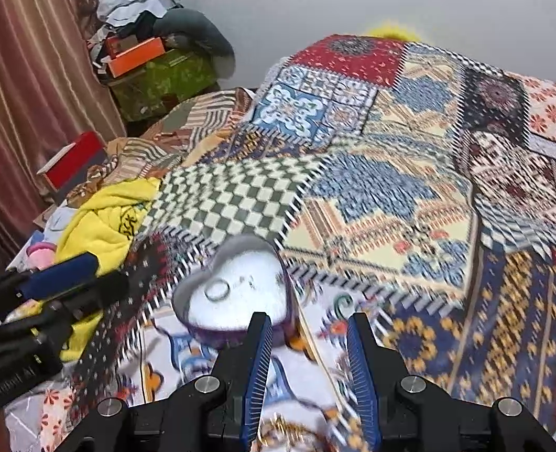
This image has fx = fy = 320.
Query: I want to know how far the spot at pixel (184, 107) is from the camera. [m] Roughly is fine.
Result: 1.14 meters
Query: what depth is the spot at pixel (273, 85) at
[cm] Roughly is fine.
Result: 62 centimeters
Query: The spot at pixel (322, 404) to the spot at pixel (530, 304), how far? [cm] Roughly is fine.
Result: 18 centimeters
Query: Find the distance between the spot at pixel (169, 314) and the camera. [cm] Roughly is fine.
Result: 28 centimeters
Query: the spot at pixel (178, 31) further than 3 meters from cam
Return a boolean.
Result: false
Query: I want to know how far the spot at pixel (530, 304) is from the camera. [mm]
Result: 189 millimeters
